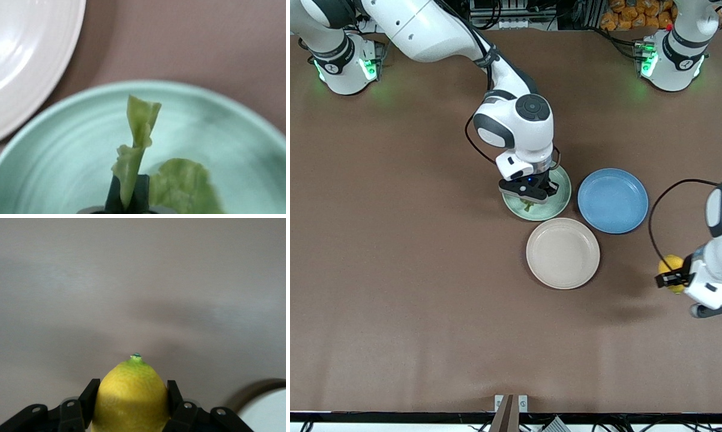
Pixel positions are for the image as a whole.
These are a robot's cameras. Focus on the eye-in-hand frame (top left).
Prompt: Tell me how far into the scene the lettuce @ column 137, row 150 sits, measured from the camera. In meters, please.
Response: 0.143 m

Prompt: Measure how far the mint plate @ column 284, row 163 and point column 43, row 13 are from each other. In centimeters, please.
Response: 15.8 cm

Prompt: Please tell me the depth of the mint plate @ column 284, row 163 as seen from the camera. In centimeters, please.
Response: 16.8 cm

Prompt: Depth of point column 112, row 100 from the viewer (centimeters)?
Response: 17.2 cm

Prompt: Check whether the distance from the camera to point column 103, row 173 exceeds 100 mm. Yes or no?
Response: yes

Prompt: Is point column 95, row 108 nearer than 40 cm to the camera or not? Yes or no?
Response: yes

